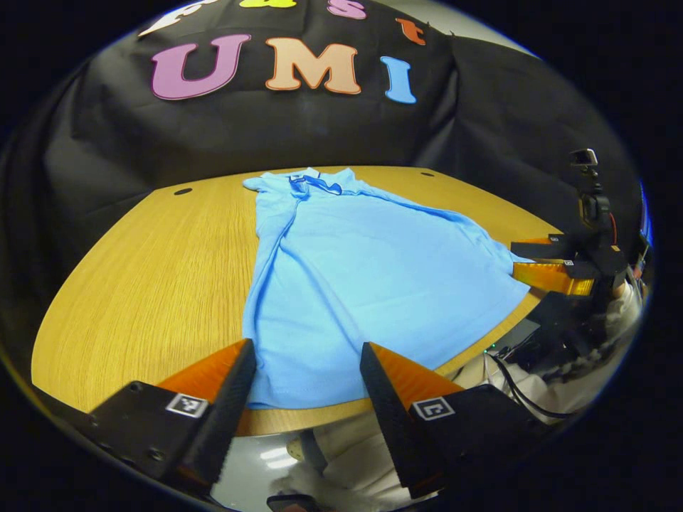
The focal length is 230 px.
From the viewpoint of this photo, the wooden table located at x=156, y=270 is 19 centimeters away.
The spot at pixel x=380, y=145 appears at a camera distance of 76 centimeters.
The light blue polo shirt located at x=356, y=270 lies at roughly 22 centimeters from the camera.
Measured point to point, the wooden table located at x=156, y=270 and the light blue polo shirt located at x=356, y=270 are 22 centimeters apart.
From the viewpoint of this photo, the spot at pixel x=203, y=262 is 22 centimeters away.
As for the spot at pixel x=440, y=203 and the spot at pixel x=142, y=289, the farther away is the spot at pixel x=440, y=203.
